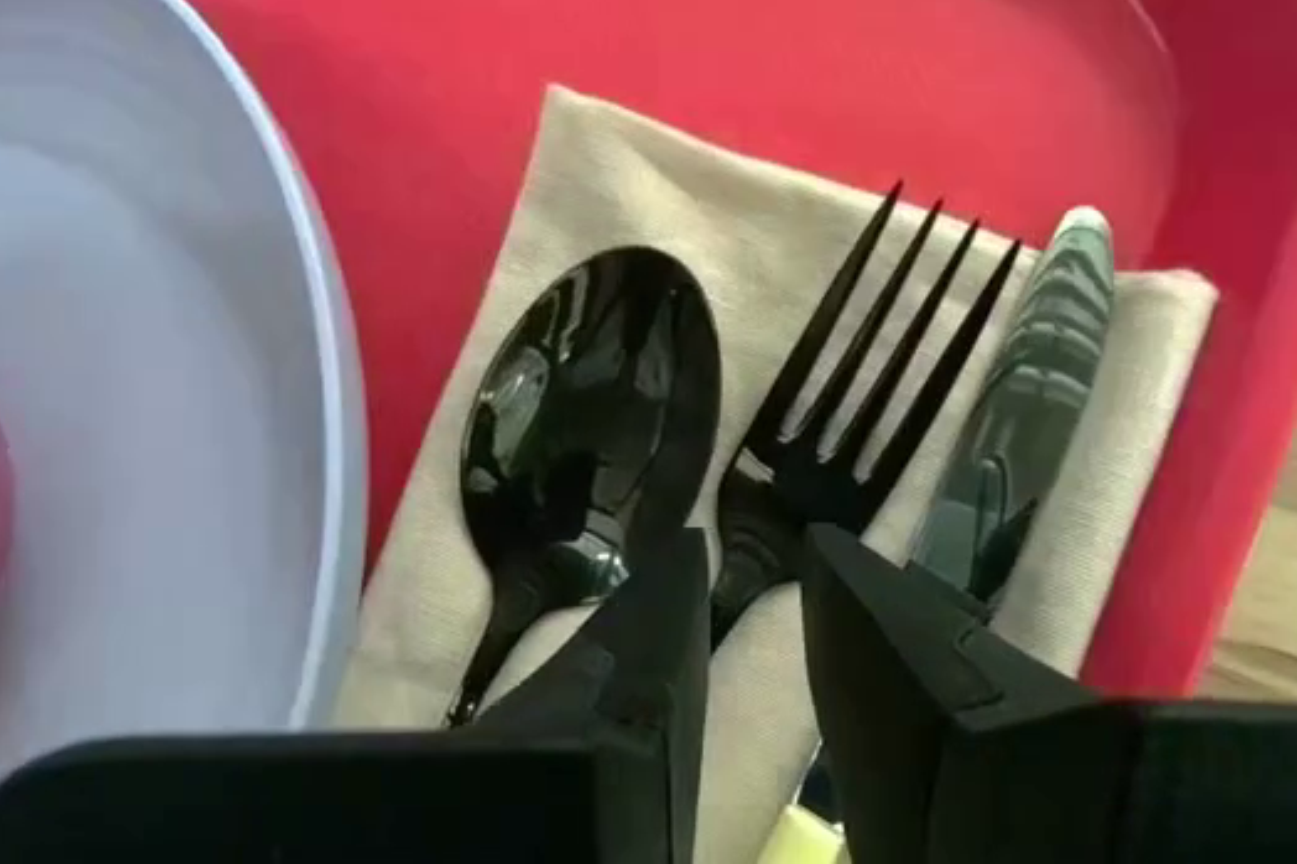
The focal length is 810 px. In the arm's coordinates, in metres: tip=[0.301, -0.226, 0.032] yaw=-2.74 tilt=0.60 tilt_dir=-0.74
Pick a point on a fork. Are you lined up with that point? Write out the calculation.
Fork: at (793, 488)
Going straight down, the gripper lands at: (780, 560)
Gap right in the picture ≈ 0.002 m
Gap up in the picture ≈ 0.012 m
Picture right, in the arm's axes = (cos(yaw), sin(yaw)) = (cos(-2.74), sin(-2.74)) = (-0.920, -0.391)
Picture up, in the arm's axes = (-sin(yaw), cos(yaw)) = (0.391, -0.920)
Move = gap right × picture right + gap up × picture up = 0.002 × (-0.920, -0.391) + 0.012 × (0.391, -0.920) = (0.003, -0.012) m
Goal = tip + move = (0.301, -0.226) + (0.003, -0.012) = (0.304, -0.238) m
Length of the move = √(0.003² + (-0.012)²) = 0.012 m
Lined up (within 0.02 m)? 0.012 < 0.02, so yes
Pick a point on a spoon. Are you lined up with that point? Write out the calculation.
Spoon: at (595, 414)
Going straight down, the gripper lands at: (780, 560)
Gap right in the picture ≈ -0.028 m
Gap up in the picture ≈ 0.024 m
Picture right, in the arm's axes = (cos(yaw), sin(yaw)) = (cos(-2.74), sin(-2.74)) = (-0.920, -0.391)
Picture up, in the arm's axes = (-sin(yaw), cos(yaw)) = (0.391, -0.920)
Move = gap right × picture right + gap up × picture up = -0.028 × (-0.920, -0.391) + 0.024 × (0.391, -0.920) = (0.035, -0.011) m
Goal = tip + move = (0.301, -0.226) + (0.035, -0.011) = (0.336, -0.237) m
Length of the move = √(0.035² + (-0.011)²) = 0.037 m
Lined up (within 0.02 m)? 0.037 ≥ 0.02, so no
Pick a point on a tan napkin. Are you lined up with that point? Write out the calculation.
Tan napkin: at (753, 221)
Going straight down, the gripper lands at: (780, 560)
Gap right in the picture ≈ -0.003 m
Gap up in the picture ≈ 0.060 m
Picture right, in the arm's axes = (cos(yaw), sin(yaw)) = (cos(-2.74), sin(-2.74)) = (-0.920, -0.391)
Picture up, in the arm's axes = (-sin(yaw), cos(yaw)) = (0.391, -0.920)
Move = gap right × picture right + gap up × picture up = -0.003 × (-0.920, -0.391) + 0.060 × (0.391, -0.920) = (0.026, -0.054) m
Goal = tip + move = (0.301, -0.226) + (0.026, -0.054) = (0.327, -0.280) m
Length of the move = √(0.026² + (-0.054)²) = 0.060 m
Lined up (within 0.02 m)? 0.060 ≥ 0.02, so no
